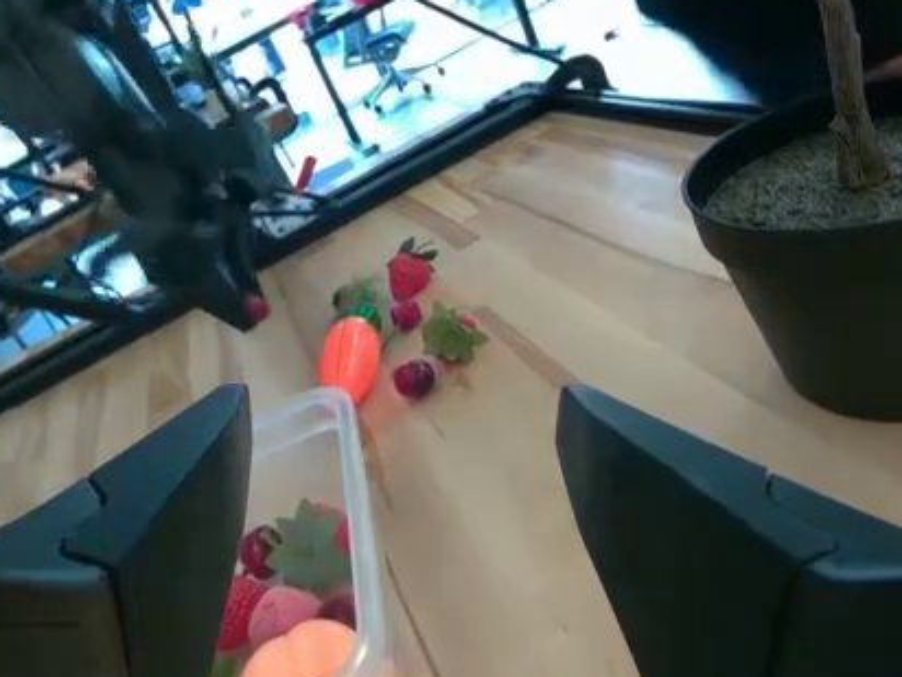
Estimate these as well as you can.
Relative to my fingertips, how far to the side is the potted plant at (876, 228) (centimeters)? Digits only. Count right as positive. 14.8
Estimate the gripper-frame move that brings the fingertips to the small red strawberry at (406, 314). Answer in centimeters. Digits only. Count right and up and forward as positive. [2.3, -13.1, 36.8]
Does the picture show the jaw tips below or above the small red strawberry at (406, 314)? below
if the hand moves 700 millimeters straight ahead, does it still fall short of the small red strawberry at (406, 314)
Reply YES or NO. NO
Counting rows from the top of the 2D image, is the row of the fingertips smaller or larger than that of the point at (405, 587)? smaller
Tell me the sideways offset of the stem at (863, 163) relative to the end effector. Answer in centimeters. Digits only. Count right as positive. 17.2
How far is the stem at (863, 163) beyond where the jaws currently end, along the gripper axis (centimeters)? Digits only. 16.0
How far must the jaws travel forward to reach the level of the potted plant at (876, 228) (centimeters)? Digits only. 11.4
